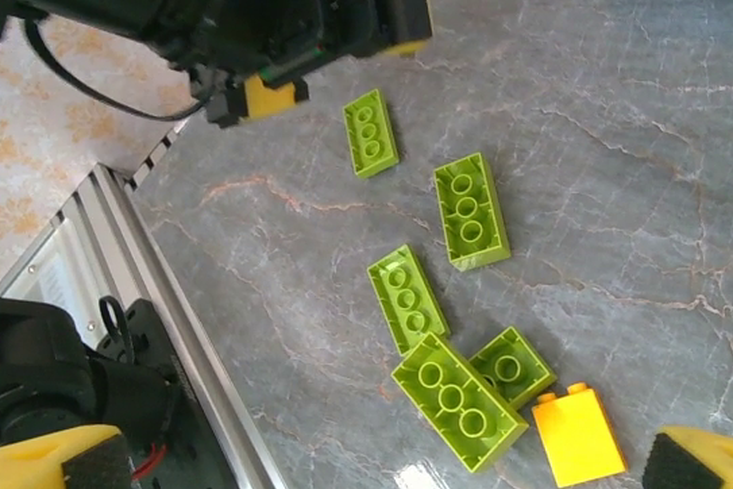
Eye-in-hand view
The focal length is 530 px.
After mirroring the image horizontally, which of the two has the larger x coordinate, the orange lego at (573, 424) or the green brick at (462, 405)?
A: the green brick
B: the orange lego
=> A
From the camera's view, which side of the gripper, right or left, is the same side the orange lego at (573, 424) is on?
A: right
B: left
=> A
